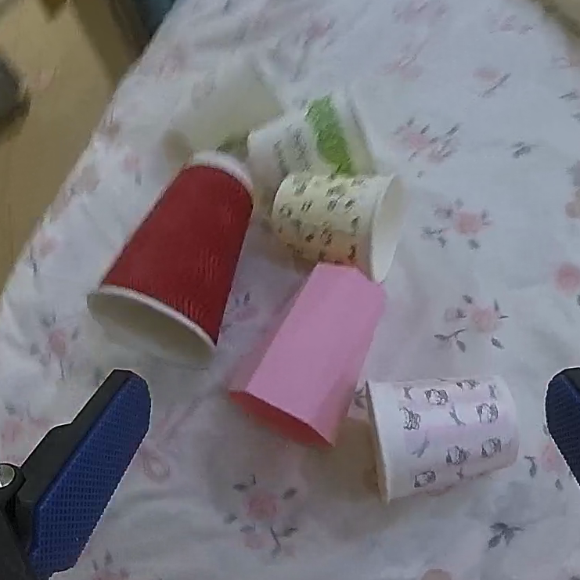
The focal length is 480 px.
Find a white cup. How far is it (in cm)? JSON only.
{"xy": [338, 219], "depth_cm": 28.9}
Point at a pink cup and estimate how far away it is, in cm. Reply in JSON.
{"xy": [299, 378], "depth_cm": 24.2}
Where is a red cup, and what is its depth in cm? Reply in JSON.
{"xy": [164, 293], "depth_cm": 25.2}
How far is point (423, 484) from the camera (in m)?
0.214
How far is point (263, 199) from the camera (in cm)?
34.1
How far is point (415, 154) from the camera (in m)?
0.387
